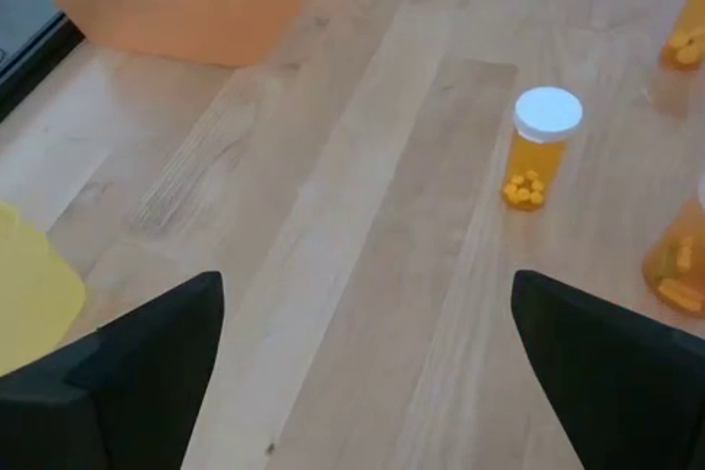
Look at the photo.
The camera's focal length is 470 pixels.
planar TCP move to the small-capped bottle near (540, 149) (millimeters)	right 80 / up 13
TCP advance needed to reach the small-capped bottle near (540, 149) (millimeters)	102
